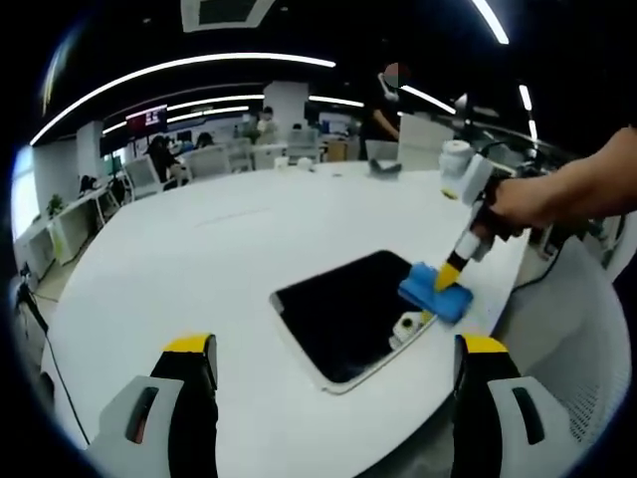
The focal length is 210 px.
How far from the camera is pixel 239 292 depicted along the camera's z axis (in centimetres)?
28.2

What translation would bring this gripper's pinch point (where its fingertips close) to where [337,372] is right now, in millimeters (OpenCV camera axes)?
(11, 78, 56)

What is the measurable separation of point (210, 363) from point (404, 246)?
1.295ft

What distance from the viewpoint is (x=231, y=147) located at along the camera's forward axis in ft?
7.83

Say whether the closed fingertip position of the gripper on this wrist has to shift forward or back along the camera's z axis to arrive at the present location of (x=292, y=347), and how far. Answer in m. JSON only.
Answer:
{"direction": "forward", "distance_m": 0.086}

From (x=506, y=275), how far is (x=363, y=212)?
392 millimetres

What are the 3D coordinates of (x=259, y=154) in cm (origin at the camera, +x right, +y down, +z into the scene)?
(-98.5, -123.7, 266.8)

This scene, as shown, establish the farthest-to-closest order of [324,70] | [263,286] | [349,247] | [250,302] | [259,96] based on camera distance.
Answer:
[259,96] > [324,70] > [349,247] > [263,286] > [250,302]

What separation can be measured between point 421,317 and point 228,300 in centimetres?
26.3

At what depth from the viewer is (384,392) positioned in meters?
0.16

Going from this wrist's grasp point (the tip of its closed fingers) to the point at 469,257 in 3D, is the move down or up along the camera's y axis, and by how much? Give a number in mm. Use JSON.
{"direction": "up", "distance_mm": 33}

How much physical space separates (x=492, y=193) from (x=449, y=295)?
0.478ft

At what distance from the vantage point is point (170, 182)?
5.622 ft

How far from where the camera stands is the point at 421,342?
0.702ft

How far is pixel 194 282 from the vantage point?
0.953 feet

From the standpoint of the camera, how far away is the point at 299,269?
33.6 centimetres

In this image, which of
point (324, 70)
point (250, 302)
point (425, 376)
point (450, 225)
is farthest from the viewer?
point (324, 70)

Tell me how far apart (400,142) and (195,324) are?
1.28 metres

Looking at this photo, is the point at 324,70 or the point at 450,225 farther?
the point at 324,70

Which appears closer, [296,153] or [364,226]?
[364,226]

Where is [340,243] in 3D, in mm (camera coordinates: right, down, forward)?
(22, 1, 411)

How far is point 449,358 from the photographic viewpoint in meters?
0.19

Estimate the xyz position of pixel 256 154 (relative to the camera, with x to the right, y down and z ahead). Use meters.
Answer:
(-1.021, -1.230, 2.643)

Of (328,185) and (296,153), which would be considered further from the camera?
(296,153)

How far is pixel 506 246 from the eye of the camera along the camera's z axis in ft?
1.39

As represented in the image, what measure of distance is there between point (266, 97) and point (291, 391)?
226.74 inches

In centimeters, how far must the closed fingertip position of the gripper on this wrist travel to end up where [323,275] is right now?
19.4
